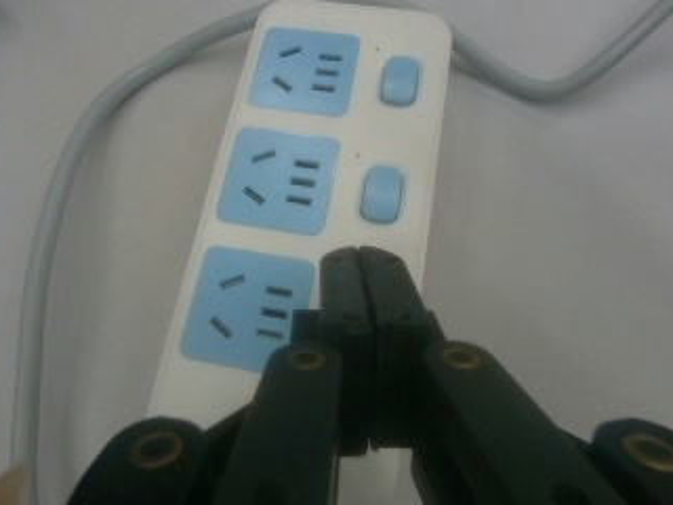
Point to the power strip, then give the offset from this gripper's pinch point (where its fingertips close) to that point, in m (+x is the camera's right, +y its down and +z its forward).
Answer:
(314, 190), offset (-0.011, -0.028, 0.030)

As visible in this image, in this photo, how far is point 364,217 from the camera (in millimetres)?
140

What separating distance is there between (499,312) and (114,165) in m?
0.156

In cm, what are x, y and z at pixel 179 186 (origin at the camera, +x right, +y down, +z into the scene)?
(-6.1, -2.6, 17.5)

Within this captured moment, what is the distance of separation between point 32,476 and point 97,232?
0.279 feet

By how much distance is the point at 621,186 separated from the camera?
6.82 inches

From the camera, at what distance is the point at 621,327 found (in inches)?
6.23

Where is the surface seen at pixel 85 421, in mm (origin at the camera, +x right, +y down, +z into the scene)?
(-85, 58, 150)

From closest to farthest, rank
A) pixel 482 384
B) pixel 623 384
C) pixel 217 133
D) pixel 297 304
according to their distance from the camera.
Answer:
1. pixel 482 384
2. pixel 297 304
3. pixel 623 384
4. pixel 217 133

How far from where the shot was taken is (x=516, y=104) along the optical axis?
184mm

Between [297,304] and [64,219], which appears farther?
[64,219]

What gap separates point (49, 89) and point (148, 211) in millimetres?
76

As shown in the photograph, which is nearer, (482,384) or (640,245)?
(482,384)

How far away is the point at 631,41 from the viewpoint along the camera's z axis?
0.565 feet

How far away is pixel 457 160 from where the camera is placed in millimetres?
177

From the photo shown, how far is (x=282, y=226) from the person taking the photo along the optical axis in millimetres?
139

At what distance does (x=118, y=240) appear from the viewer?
0.554 feet

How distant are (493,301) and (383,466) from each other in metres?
0.083
